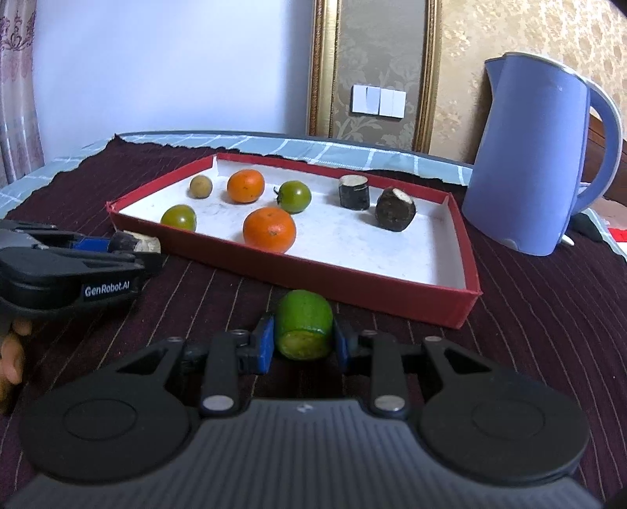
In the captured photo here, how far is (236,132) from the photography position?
69.1 centimetres

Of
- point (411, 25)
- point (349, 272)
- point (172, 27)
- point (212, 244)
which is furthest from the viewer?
point (172, 27)

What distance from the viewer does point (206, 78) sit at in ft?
2.782

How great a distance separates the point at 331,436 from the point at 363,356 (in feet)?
0.161

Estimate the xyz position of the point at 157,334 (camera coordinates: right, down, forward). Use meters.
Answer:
(-0.095, 0.055, 0.166)

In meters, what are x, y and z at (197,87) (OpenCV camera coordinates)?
(-0.379, -0.569, 0.864)

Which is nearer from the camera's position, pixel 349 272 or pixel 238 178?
pixel 349 272

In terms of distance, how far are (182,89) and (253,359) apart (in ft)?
3.501

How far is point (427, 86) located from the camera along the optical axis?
2.535 ft

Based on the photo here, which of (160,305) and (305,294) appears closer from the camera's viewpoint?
(305,294)

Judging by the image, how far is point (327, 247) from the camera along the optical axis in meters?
0.254

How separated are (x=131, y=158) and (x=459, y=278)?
23.27 inches

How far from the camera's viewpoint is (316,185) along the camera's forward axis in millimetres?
356

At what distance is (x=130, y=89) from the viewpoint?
0.839 m

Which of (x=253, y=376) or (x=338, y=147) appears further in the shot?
(x=338, y=147)

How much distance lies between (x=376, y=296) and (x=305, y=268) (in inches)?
1.96

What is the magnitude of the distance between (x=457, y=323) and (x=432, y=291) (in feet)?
0.119

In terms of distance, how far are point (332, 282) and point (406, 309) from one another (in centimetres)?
5.3

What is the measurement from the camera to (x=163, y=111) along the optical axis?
899 millimetres

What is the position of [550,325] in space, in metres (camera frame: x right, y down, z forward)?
(0.204, 0.064, 0.172)

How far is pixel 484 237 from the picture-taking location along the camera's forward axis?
11.76 inches

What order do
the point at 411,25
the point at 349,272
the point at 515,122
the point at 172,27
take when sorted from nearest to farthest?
the point at 349,272 < the point at 515,122 < the point at 411,25 < the point at 172,27

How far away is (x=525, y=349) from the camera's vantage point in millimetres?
156
